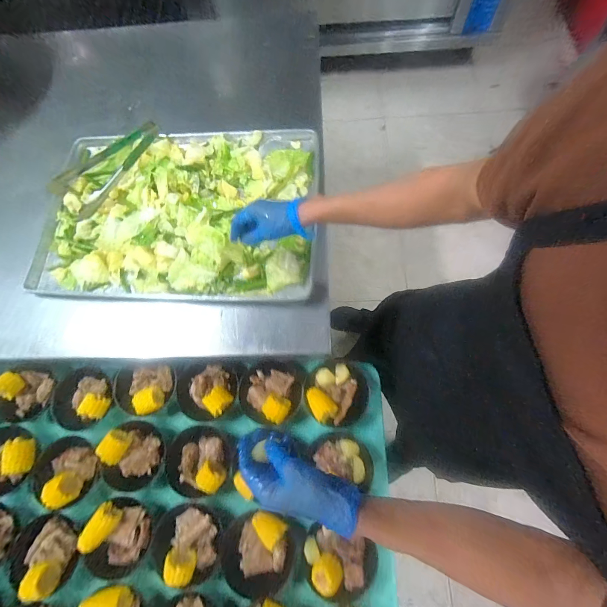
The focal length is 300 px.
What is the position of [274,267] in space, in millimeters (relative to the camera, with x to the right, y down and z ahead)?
(-61, -76, 641)

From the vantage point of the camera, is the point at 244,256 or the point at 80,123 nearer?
the point at 244,256

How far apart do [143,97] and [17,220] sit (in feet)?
2.991

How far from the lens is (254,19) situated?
1.660 m

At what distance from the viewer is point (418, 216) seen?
44.0 cm

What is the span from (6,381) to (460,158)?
7.275 ft

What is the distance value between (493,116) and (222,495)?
7.793ft

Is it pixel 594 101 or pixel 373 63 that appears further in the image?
pixel 373 63

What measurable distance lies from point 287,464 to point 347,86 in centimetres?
221.7

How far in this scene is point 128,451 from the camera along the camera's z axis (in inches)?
25.57

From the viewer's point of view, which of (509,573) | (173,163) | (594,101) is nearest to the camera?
(594,101)

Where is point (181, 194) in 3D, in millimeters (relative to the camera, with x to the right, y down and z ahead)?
(-292, -261, 726)

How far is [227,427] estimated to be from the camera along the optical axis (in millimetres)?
688

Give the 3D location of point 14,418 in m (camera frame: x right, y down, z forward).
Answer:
(-0.641, 0.255, 0.676)

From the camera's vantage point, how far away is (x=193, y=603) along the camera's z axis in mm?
566

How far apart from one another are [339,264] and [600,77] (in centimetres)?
138.6

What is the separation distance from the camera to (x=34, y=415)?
69.2 centimetres

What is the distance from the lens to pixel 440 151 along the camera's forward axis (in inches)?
71.68

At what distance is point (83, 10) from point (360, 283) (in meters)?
2.132

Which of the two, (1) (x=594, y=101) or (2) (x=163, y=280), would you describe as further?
(2) (x=163, y=280)

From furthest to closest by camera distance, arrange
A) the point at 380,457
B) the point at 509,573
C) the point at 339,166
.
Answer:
the point at 339,166, the point at 380,457, the point at 509,573

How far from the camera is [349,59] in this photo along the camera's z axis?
1857 millimetres

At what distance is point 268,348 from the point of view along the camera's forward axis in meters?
0.634
